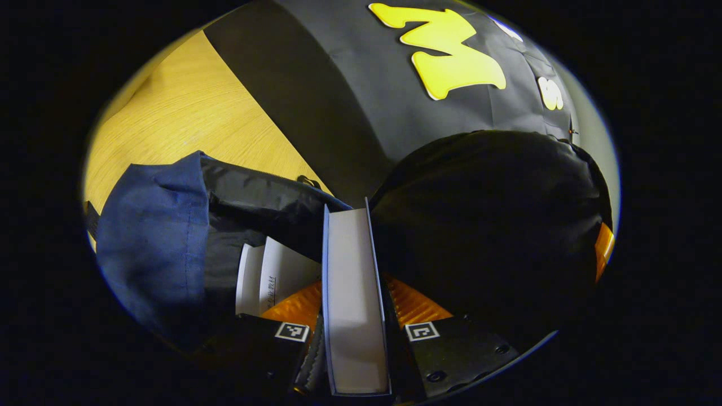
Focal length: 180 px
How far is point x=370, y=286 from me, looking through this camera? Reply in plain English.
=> The distance between the lens and point x=370, y=286 is 4.3 inches.
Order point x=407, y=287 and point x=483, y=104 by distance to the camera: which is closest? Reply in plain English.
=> Of point x=407, y=287 and point x=483, y=104, the shallower in depth is point x=407, y=287.
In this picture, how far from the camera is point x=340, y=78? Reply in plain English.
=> The camera is separated from point x=340, y=78 by 10.6 inches.
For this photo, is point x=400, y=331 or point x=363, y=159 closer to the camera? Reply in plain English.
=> Weighing point x=400, y=331 against point x=363, y=159 for camera distance, the nearer is point x=400, y=331.
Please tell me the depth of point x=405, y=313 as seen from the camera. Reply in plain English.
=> The image puts point x=405, y=313 at a depth of 3.4 inches.
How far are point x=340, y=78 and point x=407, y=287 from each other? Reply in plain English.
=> The real-world distance between point x=340, y=78 and point x=407, y=287 is approximately 15.5 inches.
